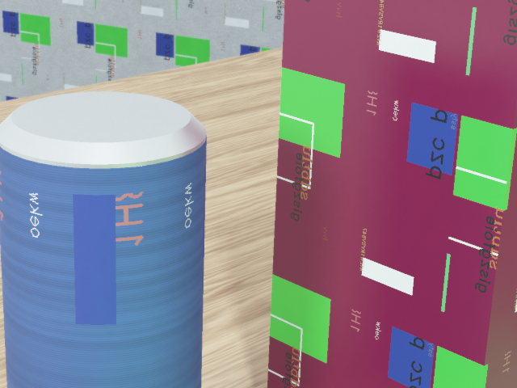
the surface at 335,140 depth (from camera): 13 inches.
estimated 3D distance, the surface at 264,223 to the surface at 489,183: 11 inches.
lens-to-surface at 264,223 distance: 23 inches.
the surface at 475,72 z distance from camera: 12 inches.
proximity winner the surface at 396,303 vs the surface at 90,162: The surface at 90,162.
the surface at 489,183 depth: 12 inches.
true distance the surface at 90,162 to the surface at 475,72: 4 inches.
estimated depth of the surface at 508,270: 12 inches.
